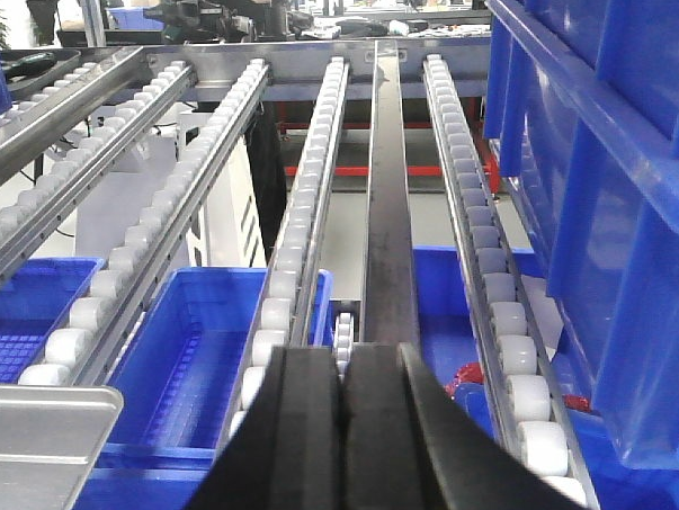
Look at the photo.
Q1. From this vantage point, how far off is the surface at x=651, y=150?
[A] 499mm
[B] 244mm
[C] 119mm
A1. [B]

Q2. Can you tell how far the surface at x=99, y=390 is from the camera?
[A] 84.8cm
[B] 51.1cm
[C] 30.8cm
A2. [C]

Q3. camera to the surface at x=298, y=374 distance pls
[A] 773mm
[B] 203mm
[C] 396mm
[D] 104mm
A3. [D]

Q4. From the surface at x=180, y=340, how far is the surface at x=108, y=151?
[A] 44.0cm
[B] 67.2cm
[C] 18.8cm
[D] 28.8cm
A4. [A]

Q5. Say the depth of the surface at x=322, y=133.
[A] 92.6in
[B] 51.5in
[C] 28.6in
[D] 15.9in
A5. [C]

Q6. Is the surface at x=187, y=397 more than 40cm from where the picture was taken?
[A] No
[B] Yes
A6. [B]

